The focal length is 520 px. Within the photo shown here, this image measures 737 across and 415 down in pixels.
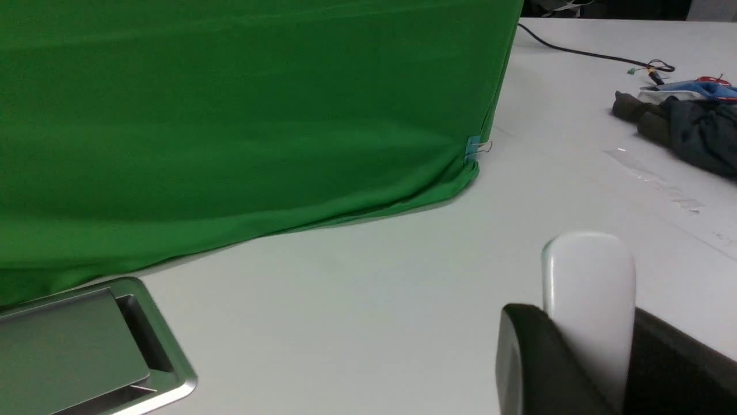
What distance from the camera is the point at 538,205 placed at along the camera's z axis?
61.5 cm

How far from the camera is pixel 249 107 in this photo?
1.261 ft

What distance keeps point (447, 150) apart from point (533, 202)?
139 mm

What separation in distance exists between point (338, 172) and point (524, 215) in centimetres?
23.6

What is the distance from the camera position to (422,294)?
43.6 cm

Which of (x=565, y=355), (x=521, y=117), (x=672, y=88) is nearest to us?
(x=565, y=355)

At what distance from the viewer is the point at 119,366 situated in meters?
0.318

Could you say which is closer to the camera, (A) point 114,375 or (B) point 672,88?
(A) point 114,375

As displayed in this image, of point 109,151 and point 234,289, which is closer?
point 109,151

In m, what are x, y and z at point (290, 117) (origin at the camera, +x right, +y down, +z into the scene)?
(-0.063, -0.076, 0.412)

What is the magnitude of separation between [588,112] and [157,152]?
0.839 m

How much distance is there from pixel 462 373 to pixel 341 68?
0.826 ft

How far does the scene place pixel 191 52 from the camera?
1.108 ft

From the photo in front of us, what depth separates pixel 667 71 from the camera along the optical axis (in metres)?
1.412

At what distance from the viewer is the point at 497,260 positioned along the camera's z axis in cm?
50.0

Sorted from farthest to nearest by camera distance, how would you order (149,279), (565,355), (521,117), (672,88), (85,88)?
(672,88) → (521,117) → (149,279) → (85,88) → (565,355)

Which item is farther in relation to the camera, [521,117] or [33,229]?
[521,117]

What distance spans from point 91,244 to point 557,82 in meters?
1.011

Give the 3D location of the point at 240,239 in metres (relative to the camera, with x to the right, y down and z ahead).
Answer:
(-0.110, 0.022, 0.441)

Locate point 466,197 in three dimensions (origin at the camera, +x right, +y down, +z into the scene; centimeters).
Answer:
(11.1, -1.8, 59.9)

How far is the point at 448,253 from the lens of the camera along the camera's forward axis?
1.623 ft

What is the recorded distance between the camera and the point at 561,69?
48.42 inches

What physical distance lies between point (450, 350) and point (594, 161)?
1.629 ft
